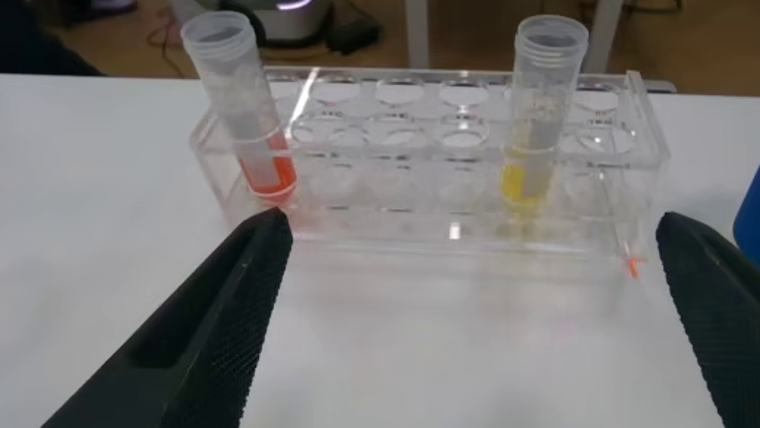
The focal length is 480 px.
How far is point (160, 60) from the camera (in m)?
1.888
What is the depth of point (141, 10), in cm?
219.4
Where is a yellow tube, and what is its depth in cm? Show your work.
Location: (538, 117)
Opposite edges: (507, 206), (558, 16)
Apparent size = √((558 − 507)² + (206 − 16)²) = 197 px
True size ≈ 9.7 cm
Distance from the camera = focal length × true size ÷ apparent size = 480 × 9.7 ÷ 197 = 23.6 cm
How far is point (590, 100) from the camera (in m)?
0.261
